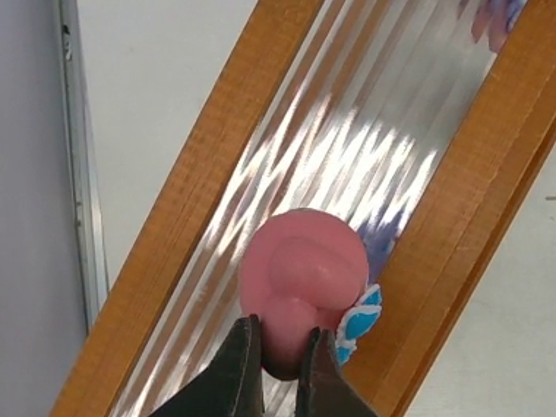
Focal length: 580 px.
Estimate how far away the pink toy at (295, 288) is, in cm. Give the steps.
True size ≈ 3.0 cm
Opposite edges: (246, 252), (340, 322)
Apparent size = sqrt((340 - 246)^2 + (322 - 252)^2) = 117 px
Depth = focal length * true size / apparent size = 580 * 3.0 / 117 = 14.9 cm
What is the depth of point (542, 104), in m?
0.330
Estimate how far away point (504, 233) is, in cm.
47.6
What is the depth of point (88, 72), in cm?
50.6
